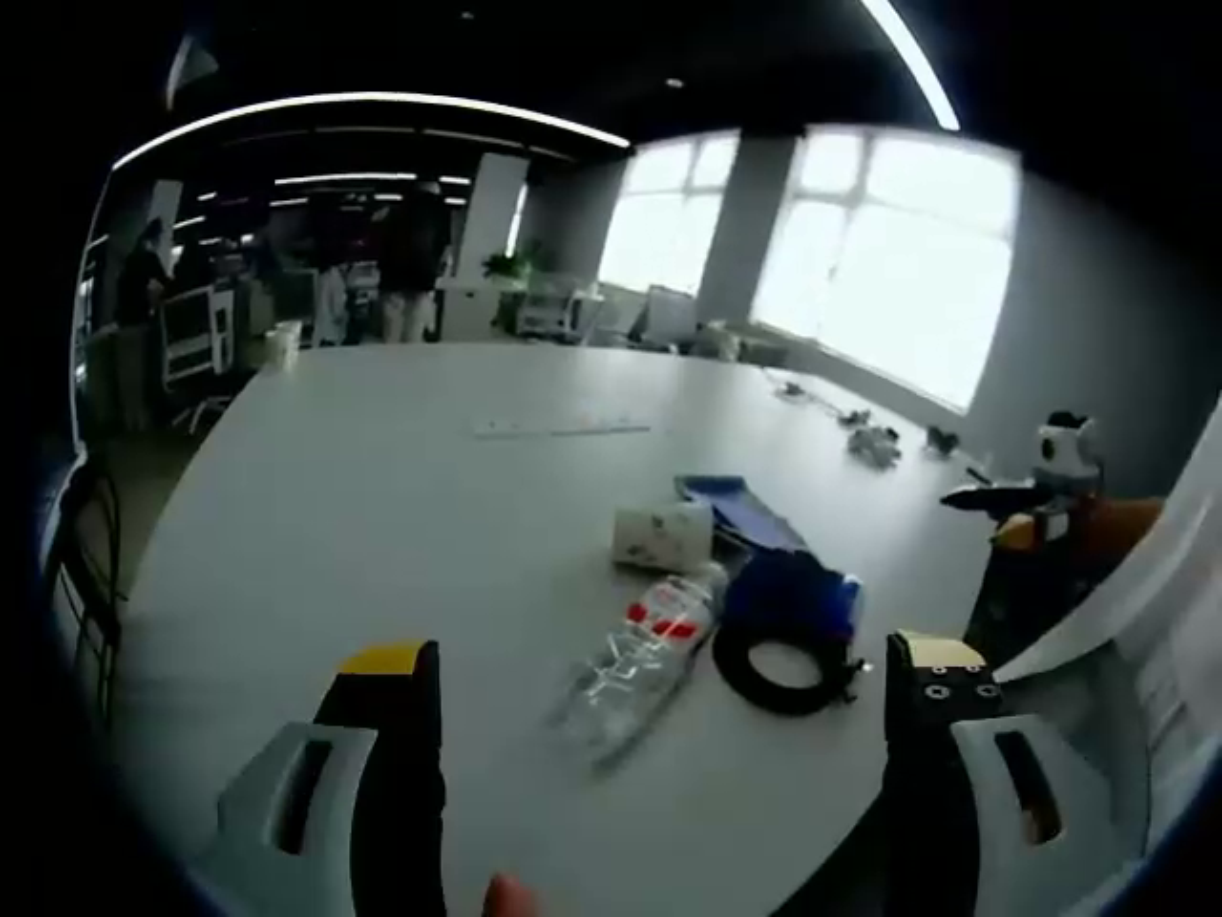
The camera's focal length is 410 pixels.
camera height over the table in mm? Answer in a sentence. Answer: It's 239 mm up.
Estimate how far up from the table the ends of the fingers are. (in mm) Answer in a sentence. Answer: I'd estimate 140 mm.
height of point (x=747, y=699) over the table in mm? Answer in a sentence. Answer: Its height is 0 mm.
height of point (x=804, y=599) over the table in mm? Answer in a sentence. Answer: It's 30 mm up.
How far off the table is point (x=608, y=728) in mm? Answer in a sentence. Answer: It's 19 mm up.
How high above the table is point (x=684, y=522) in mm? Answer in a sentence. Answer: Its height is 59 mm.
